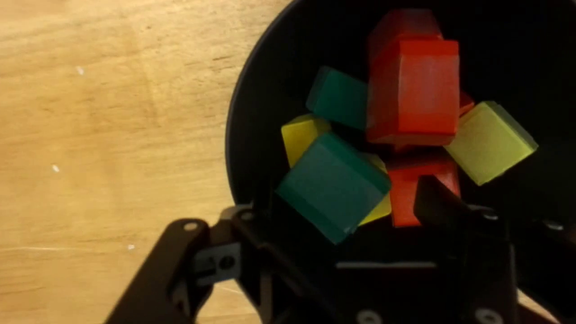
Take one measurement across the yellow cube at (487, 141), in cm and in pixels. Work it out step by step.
Physical size ~ 3.4 cm
Endpoints: (463, 114), (510, 168)
Apparent size = sqrt((510 - 463)**2 + (168 - 114)**2) = 72 px
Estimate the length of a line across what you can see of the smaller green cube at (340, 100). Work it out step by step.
Physical size ~ 2.4 cm
Endpoints: (333, 121), (349, 75)
Apparent size = sqrt((349 - 333)**2 + (121 - 75)**2) = 49 px
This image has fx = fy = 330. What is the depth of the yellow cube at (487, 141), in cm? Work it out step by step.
Distance = focal length * physical size / apparent size = 330 * 3.4 / 72 = 15.6 cm
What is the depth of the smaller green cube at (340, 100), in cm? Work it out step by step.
Distance = focal length * physical size / apparent size = 330 * 2.4 / 49 = 16.2 cm
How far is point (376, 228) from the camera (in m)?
0.203
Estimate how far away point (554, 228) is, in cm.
11.0
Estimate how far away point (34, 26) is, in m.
0.207
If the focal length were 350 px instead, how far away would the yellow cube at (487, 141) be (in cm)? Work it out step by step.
Distance = focal length * physical size / apparent size = 350 * 3.4 / 72 = 16.5 cm
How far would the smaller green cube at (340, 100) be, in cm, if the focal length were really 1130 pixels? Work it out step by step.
Distance = focal length * physical size / apparent size = 1130 * 2.4 / 49 = 55.3 cm
